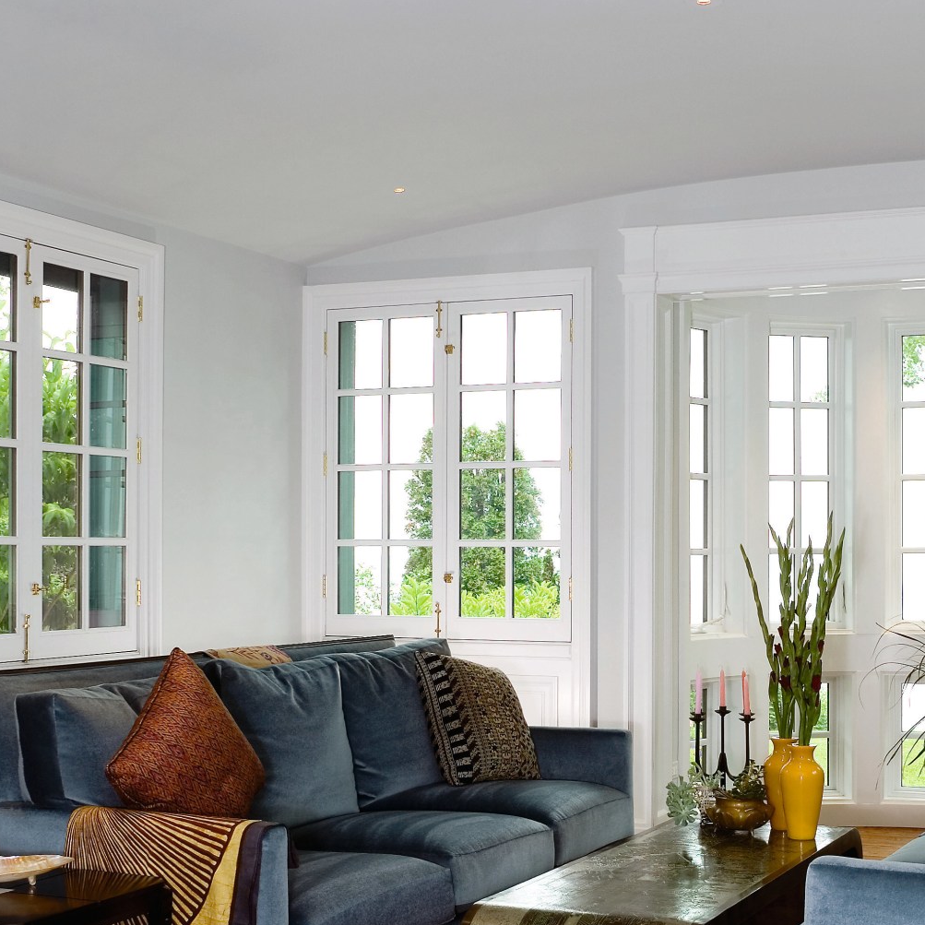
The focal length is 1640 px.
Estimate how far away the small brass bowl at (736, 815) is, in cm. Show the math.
Edge pixels: (700, 813), (772, 813)
True size ≈ 19.0 cm
Size in the image = 772 - 700 = 72 px
Depth = focal length × true size / size in the image = 1640 × 19.0 / 72 = 432.8 cm
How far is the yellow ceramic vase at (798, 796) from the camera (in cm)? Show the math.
Edge pixels: (795, 742), (789, 836)
True size ≈ 25.2 cm
Size in the image = √((795 - 789)² + (836 - 742)²) = 94 px
Depth = focal length × true size / size in the image = 1640 × 25.2 / 94 = 439.7 cm
